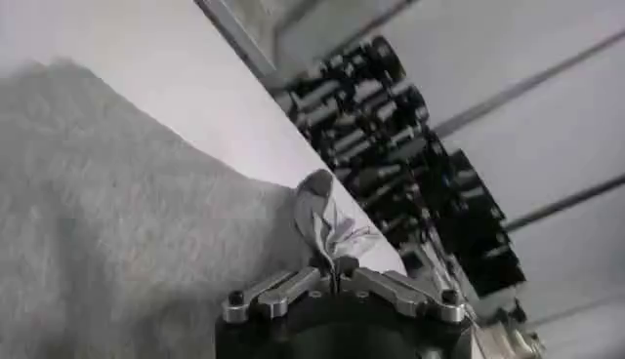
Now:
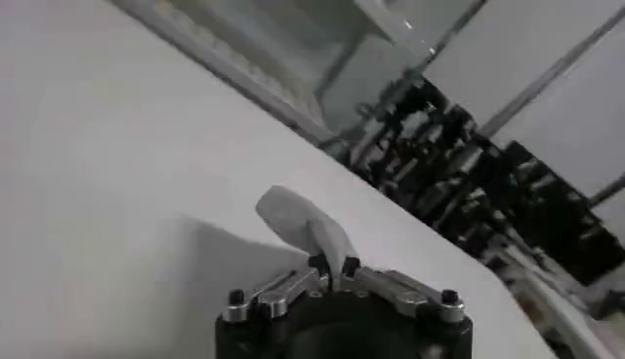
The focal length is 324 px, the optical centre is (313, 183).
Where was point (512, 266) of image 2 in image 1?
[424, 266]
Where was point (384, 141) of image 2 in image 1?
[331, 101]
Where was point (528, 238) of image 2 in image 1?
[447, 243]
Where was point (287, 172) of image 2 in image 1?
[166, 38]
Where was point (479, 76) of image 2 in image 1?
[445, 73]
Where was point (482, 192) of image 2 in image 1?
[417, 187]
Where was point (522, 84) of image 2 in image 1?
[482, 95]
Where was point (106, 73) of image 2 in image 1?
out of view
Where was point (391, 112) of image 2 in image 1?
[347, 73]
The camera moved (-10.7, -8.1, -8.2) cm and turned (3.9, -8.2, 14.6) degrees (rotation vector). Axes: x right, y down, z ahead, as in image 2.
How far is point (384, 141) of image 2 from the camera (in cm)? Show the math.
Match in image 1: (331, 101)
Lens distortion: small
With the camera's turn undone = (331, 101) rotated by (-3.9, 8.2, -14.6) degrees = (358, 115)
Shift in x = 358 - 384 = -26 px
Pixels from centre = 358 - 313 = 45 px
Depth = (focal length × move right - pixels from centre × move ahead) / shift = (324 × (-10.7) - 45 × (-8.2)) / (-26) = (-3466.8 - (-369)) / (-26) = -3097.8 / (-26) = 119.1 cm
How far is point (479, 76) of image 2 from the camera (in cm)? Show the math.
Match in image 1: (445, 73)
Lens distortion: small
With the camera's turn undone = (445, 73) rotated by (-3.9, 8.2, -14.6) degrees = (467, 54)
Shift in y = 54 - 76 = -22 px
Pixels from centre = 54 - 183 = -129 px
Depth = (focal length × move down - pixels from centre × move ahead) / shift = (324 × (-8.1) - (-129) × (-8.2)) / (-22) = (-2624.4 - 1057.8) / (-22) = -3682.2 / (-22) = 167.4 cm
